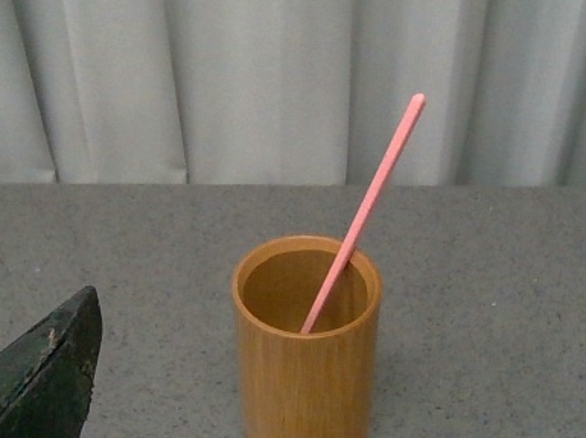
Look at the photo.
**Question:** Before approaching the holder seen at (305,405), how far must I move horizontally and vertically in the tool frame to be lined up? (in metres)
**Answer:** Move the gripper 0.001 metres right and 0.197 metres down.

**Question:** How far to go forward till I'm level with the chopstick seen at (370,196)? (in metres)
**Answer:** 0.205 metres in the pointing direction.

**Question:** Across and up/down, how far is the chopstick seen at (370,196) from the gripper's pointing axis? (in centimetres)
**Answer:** Go 3.8 centimetres right and 11.2 centimetres down.

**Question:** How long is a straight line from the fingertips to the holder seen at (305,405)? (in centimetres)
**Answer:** It's 23.9 centimetres.

